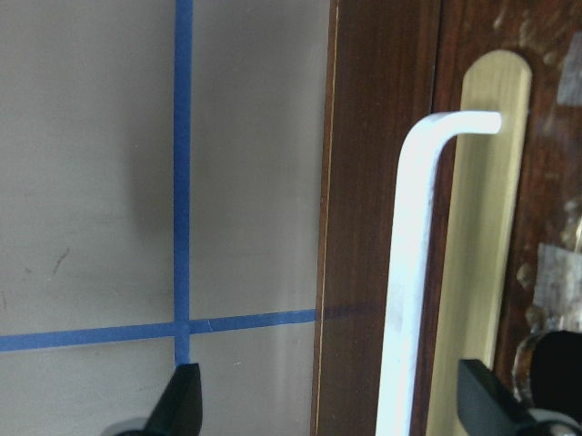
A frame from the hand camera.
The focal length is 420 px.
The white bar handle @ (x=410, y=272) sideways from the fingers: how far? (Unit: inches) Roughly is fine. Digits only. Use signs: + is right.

1

